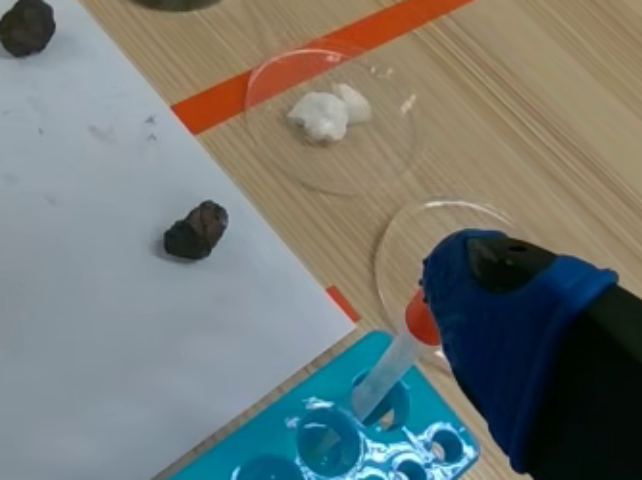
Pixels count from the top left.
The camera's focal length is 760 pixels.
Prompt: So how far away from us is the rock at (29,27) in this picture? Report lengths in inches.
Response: around 13.7 in

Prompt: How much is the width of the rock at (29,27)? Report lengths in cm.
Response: around 2.8 cm

